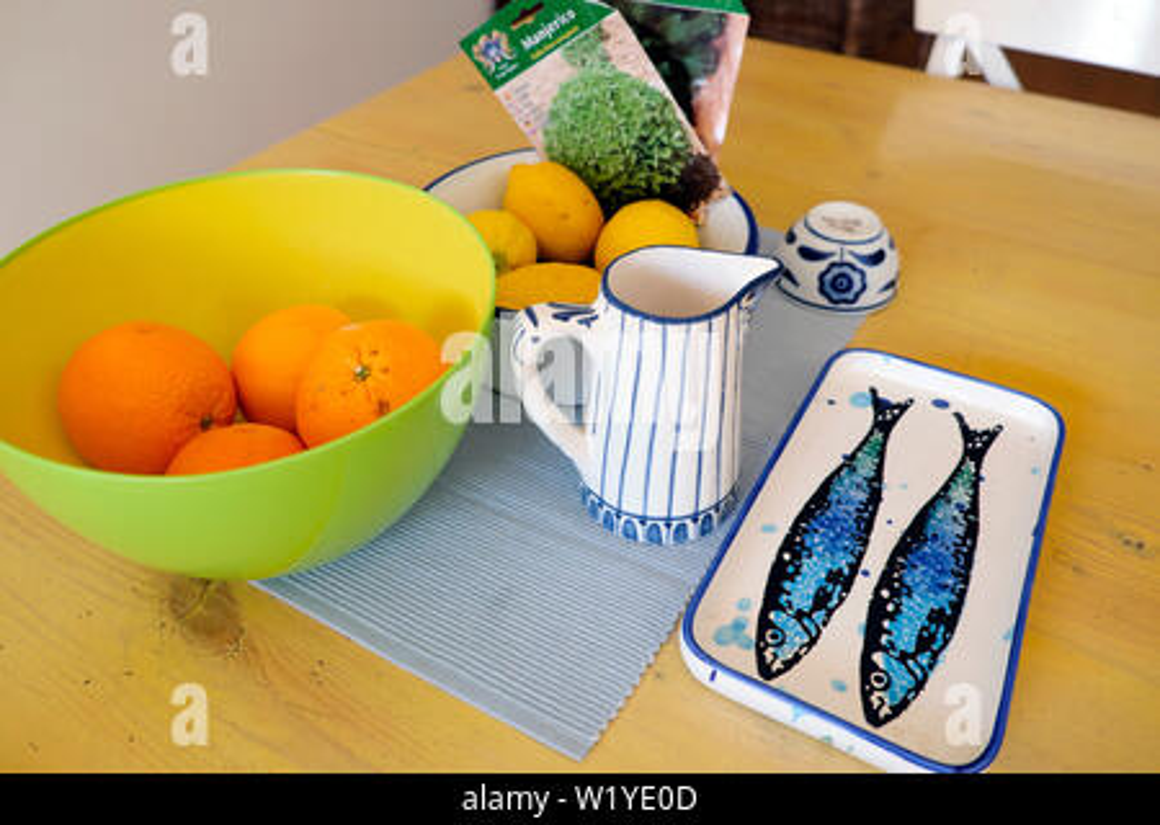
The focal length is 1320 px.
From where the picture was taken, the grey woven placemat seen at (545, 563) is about 62.1cm away.
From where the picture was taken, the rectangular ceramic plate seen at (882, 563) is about 61.2cm away.
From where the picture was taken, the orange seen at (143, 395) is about 59.2cm away.
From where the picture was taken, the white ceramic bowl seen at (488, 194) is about 78.0cm away.
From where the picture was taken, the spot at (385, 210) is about 69.1cm away.
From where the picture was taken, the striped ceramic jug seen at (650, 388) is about 57.7cm away.
